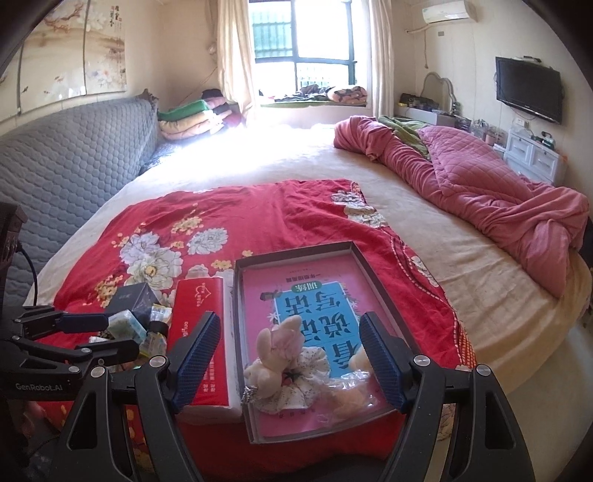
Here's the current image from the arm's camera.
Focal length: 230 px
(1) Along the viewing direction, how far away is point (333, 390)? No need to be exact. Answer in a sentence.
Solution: The depth of point (333, 390) is 208 mm.
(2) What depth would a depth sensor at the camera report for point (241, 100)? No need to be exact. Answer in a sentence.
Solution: The camera depth at point (241, 100) is 2139 mm.
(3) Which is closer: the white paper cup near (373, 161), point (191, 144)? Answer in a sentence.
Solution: This photo doesn't show any white paper cup.
